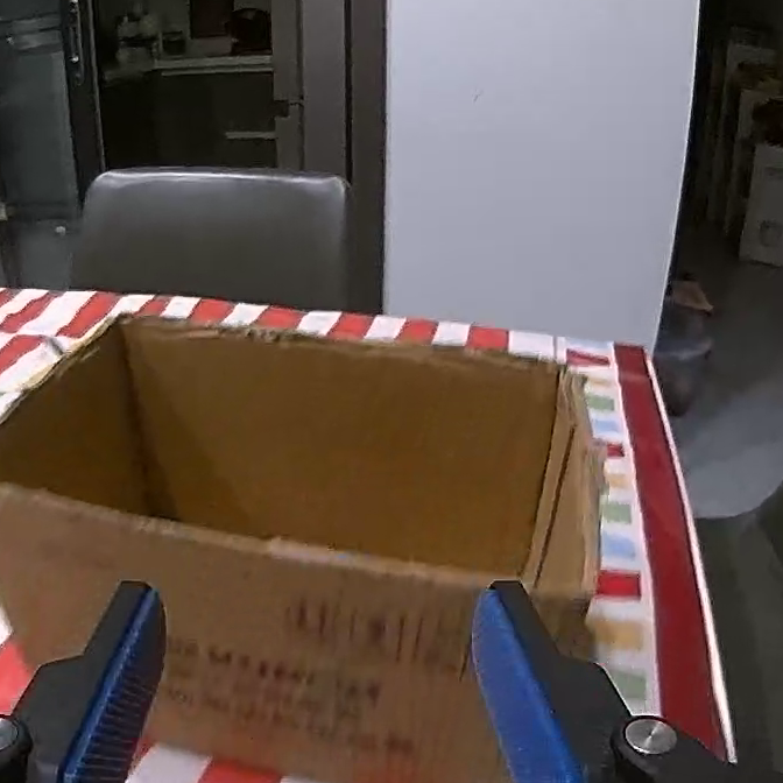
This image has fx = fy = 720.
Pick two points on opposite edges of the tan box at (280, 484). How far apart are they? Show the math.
Physical size ≈ 20.0 cm
Endpoints: (252, 763), (296, 333)
Size in pixels = sqrt((296 - 252)^2 + (763 - 333)^2) = 432 px
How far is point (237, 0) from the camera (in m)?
3.371
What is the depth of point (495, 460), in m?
0.345
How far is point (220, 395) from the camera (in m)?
0.370
